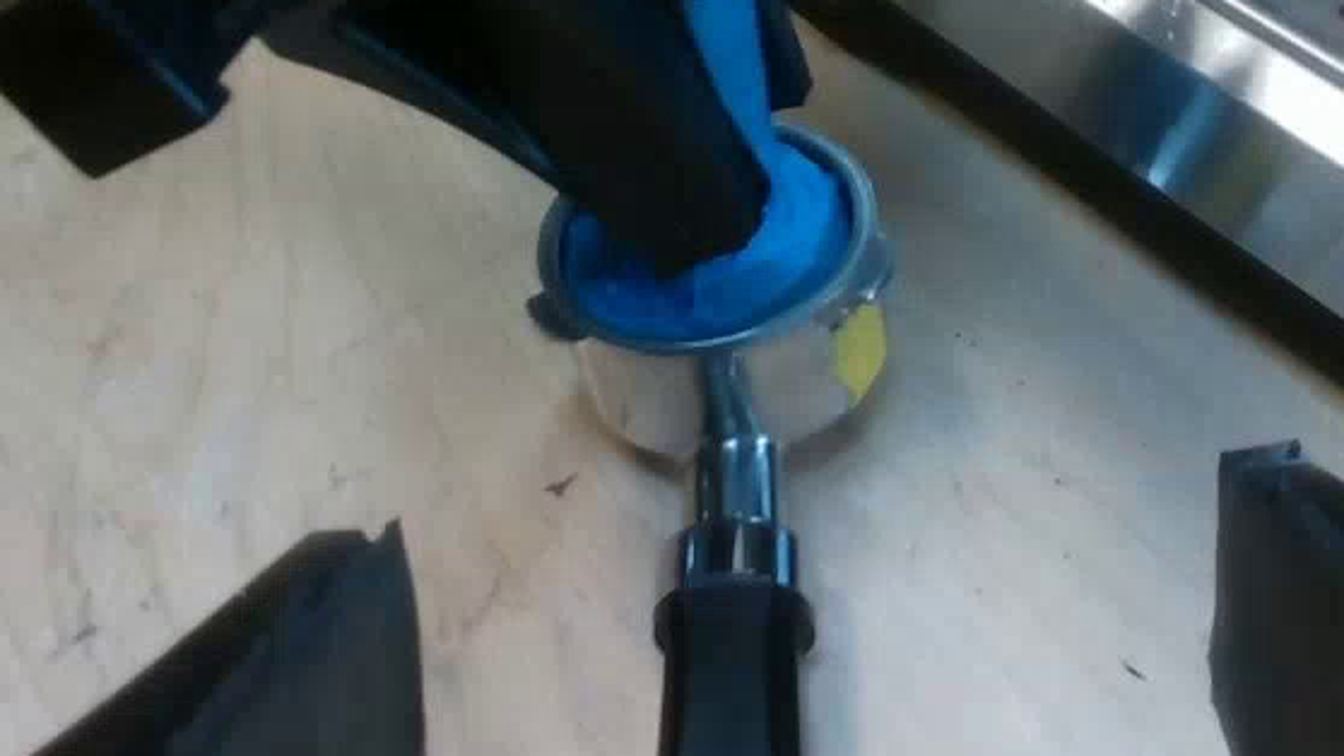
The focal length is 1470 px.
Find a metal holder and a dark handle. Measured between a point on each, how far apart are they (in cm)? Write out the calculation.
Metal holder: pixel (723, 374), depth ≈ 24.3 cm
Dark handle: pixel (728, 697), depth ≈ 21.7 cm
Offset across the image ≈ 4.6 cm
Depth offset = 24.3 - 21.7 = 2.6 cm
Straight-line distance = √(offset across the image² + depth offset²) = √(4.6² + 2.6²) = 5.3 cm
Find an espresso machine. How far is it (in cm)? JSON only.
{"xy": [1251, 27], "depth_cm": 26.4}
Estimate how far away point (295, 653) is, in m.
0.086
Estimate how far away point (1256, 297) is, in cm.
29.4
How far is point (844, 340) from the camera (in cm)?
25.3
